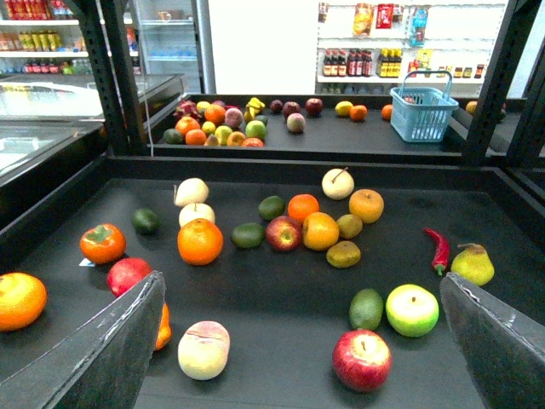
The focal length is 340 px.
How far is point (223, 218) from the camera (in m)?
0.902
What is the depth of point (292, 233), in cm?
75.5
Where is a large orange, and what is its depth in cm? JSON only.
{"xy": [200, 242], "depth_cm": 69.4}
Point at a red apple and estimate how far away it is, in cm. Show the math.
Position in the image: (362, 359)
Edges: (352, 388), (371, 332)
Size in pixels = √((371 - 352)² + (388 - 332)²) = 59 px
Actual size ≈ 8.4 cm
Distance = focal length × actual size / size in pixels = 340 × 8.4 / 59 = 48.4 cm
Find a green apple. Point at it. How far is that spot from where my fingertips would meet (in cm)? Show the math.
Where the fingertips would meet: pixel (299, 285), depth ≈ 10.0 cm
Green apple: pixel (412, 308), depth ≈ 56.2 cm
Forward = object depth - fingertip depth = 56.2 - 10.0 = 46.2 cm
Right of the fingertips ≈ 22.5 cm
Down from the fingertips ≈ 14.4 cm
Distance = √(forward² + right² + down²) = √(46.2² + 22.5² + 14.4²) = 53.4 cm
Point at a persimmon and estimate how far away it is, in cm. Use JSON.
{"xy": [102, 242], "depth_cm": 70.1}
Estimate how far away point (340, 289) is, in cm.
67.0
